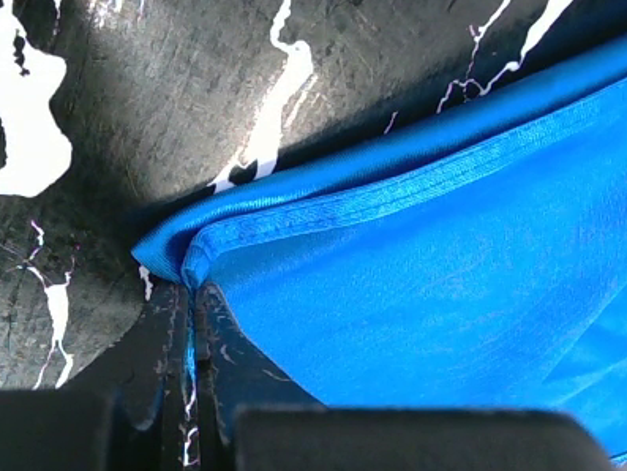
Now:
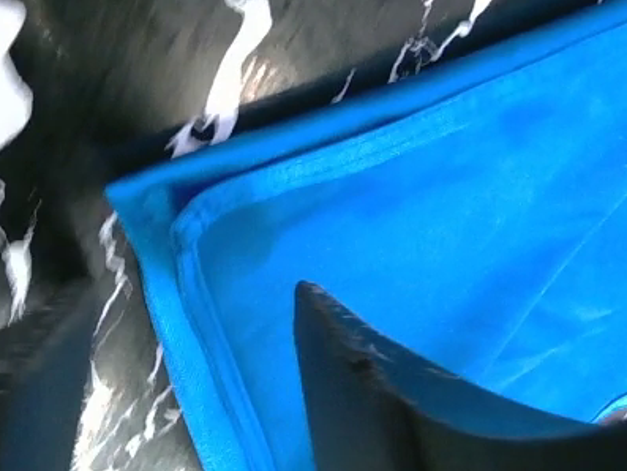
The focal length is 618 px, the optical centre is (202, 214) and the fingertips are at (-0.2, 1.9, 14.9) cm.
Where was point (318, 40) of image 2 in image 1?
[361, 80]
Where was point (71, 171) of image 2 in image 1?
[110, 216]
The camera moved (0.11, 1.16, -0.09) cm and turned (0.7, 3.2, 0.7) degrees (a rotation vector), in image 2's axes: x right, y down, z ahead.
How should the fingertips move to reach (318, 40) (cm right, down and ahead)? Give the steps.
Match in image 1: (361, 80)
Lens distortion: small
Corrected for the turn = (361, 80) rotated by (-0.7, -3.2, -0.7) degrees = (323, 88)
Shift in y = 88 - 40 = 48 px
Pixels from centre = 88 - 214 = -126 px
Depth = (focal length * move down - pixels from centre * move ahead) / shift = (618 * 1.16 - (-126) * (-0.09)) / 48 = (716.88 - 11.34) / 48 = 705.54 / 48 = 14.7 cm
Right of the camera = (x - centre x) * depth / focal length = (318 - 202) * 14.7 / 618 = 2.8 cm
Down from the camera = (y - centre y) * depth / focal length = (40 - 214) * 14.7 / 618 = -4.1 cm
From the fingertips = (right, down, depth) - fingertips = (2.8, -4.1, 14.7) - (-0.2, 1.9, 14.9) = (3.0, -6.0, -0.2) cm
Would closing now pinch that exact spot? no
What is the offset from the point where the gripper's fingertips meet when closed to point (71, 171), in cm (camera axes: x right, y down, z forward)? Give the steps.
Match in image 1: (110, 216)
Lens distortion: small
Corrected for the turn = (110, 216) rotated by (-0.7, -3.2, -0.7) degrees = (74, 225)
Shift in y = 225 - 171 = 54 px
Pixels from centre = 225 - 214 = 11 px
Depth = (focal length * move down - pixels from centre * move ahead) / shift = (618 * 1.16 - 11 * (-0.09)) / 54 = (716.88 - (-0.99)) / 54 = 717.87 / 54 = 13.3 cm
Right of the camera = (x - centre x) * depth / focal length = (71 - 202) * 13.3 / 618 = -2.8 cm
Down from the camera = (y - centre y) * depth / focal length = (171 - 214) * 13.3 / 618 = -0.9 cm
From the fingertips = (right, down, depth) - fingertips = (-2.8, -0.9, 13.3) - (-0.2, 1.9, 14.9) = (-2.6, -2.8, -1.6) cm
Would closing now pinch that exact spot? no
